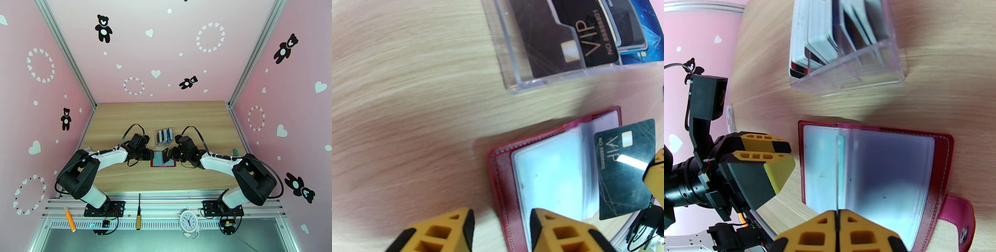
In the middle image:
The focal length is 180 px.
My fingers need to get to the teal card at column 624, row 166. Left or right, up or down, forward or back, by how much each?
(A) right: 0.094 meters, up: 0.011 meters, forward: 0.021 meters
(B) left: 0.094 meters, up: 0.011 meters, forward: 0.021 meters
A
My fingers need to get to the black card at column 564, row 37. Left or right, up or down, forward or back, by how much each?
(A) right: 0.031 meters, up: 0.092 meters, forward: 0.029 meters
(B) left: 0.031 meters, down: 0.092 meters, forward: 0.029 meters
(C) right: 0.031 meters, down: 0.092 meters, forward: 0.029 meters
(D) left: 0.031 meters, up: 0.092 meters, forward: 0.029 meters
A
